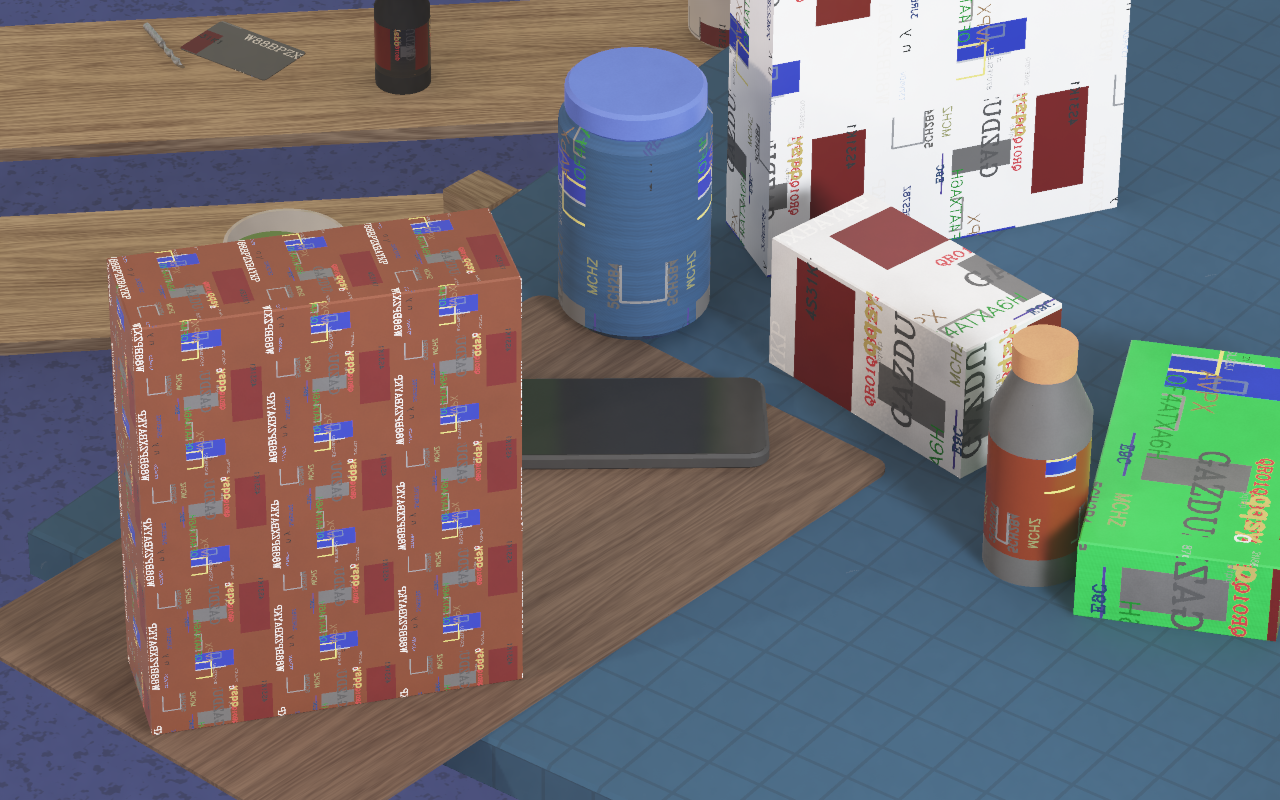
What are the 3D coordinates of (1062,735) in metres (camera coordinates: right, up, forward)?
(0.188, -0.150, 2.469)

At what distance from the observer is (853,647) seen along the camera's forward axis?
252.2 centimetres

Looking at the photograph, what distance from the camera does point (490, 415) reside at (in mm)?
2412

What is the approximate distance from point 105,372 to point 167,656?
1.92 m

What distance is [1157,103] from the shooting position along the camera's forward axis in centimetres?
292.9

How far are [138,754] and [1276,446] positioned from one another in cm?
150.9

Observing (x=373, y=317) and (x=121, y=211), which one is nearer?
(x=373, y=317)

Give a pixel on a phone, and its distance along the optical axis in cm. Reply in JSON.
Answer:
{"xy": [644, 423], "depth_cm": 265.4}

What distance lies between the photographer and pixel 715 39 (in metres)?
4.37

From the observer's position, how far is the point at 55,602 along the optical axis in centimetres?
254.2

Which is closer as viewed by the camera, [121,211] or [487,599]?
[487,599]

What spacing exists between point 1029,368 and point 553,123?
181.4 centimetres

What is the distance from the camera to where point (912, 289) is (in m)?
2.64

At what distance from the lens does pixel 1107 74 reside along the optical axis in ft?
9.16

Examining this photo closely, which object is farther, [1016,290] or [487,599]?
[1016,290]

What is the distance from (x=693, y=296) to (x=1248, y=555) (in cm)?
34.9

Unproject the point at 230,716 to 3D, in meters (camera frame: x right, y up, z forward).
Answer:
(-0.182, -0.141, 2.464)

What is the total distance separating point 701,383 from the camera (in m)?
2.68
